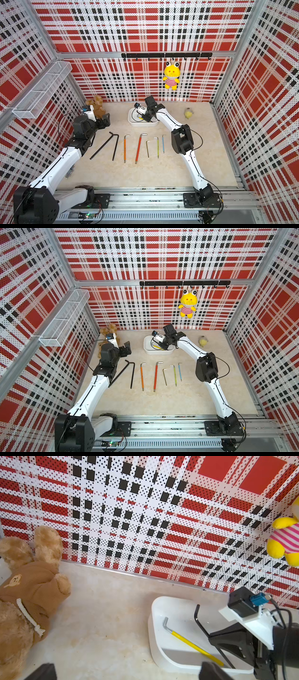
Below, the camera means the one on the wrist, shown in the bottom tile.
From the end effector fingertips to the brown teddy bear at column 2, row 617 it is 9.8 inches.
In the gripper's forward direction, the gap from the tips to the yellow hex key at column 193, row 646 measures 9.3 inches.
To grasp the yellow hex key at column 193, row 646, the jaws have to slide right.
